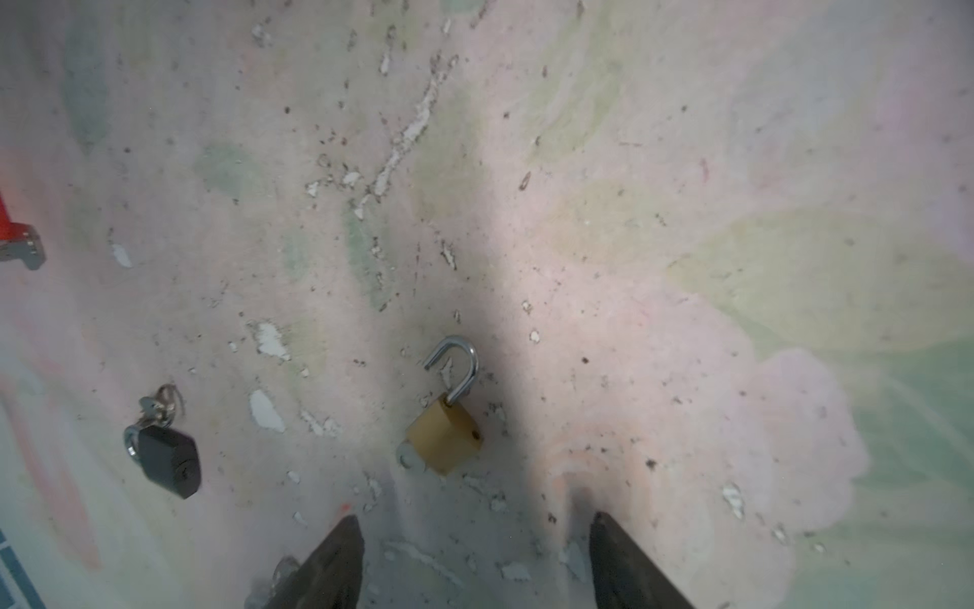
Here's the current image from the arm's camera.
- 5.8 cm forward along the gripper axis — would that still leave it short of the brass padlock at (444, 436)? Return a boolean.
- False
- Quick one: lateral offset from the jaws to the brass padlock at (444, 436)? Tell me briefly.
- Best guess: 0.9 cm left.
